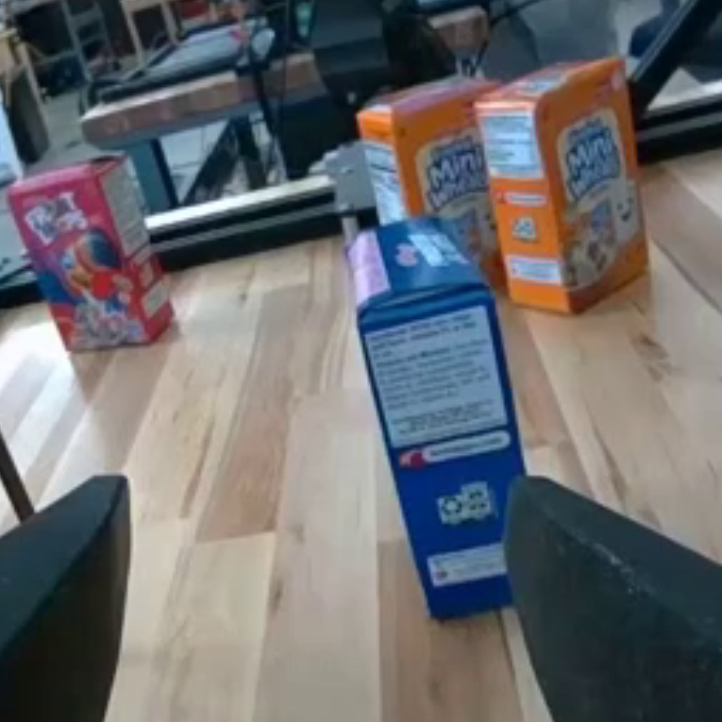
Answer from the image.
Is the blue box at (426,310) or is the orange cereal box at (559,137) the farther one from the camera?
orange cereal box
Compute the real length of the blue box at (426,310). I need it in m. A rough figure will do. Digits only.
0.14
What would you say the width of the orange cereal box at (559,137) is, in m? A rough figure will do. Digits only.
0.08
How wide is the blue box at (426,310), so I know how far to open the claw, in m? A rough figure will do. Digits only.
0.04
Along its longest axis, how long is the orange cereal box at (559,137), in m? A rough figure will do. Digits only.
0.13
